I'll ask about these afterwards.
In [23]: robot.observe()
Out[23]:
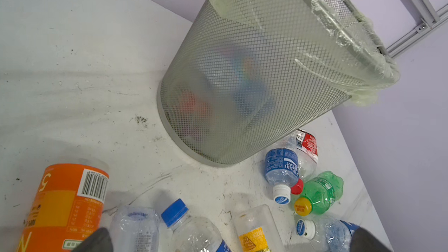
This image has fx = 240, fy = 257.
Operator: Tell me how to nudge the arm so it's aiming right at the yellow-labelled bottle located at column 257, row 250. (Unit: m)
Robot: Lining the jaws up with the yellow-labelled bottle located at column 257, row 250 requires a translation of 0.033 m to the right and 0.226 m down.
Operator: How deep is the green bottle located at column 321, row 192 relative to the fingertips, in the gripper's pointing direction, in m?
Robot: The along-axis distance from the fingertips to the green bottle located at column 321, row 192 works out to 0.290 m.
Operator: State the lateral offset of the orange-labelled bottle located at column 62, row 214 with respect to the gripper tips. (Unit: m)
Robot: The lateral move that lines the hand up with the orange-labelled bottle located at column 62, row 214 is 0.149 m to the left.
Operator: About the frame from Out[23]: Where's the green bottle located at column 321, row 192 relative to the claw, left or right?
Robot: For alignment with the green bottle located at column 321, row 192, the direction of travel is right.
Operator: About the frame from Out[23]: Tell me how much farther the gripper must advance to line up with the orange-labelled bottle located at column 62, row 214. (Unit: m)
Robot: The remaining forward travel before the fingers are even with the orange-labelled bottle located at column 62, row 214 is 0.083 m.
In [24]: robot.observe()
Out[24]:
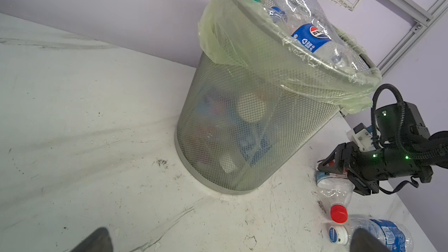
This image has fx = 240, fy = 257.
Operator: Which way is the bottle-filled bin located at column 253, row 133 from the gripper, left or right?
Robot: Relative to the end effector, the bottle-filled bin located at column 253, row 133 falls on the right.
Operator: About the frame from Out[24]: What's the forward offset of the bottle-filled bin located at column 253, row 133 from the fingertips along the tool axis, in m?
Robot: For the fingertips to be even with the bottle-filled bin located at column 253, row 133, the arm must advance 0.226 m.
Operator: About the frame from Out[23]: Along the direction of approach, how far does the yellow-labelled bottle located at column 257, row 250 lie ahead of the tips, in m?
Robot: Along the tool axis, the yellow-labelled bottle located at column 257, row 250 sits beyond the tool tip by 0.148 m.
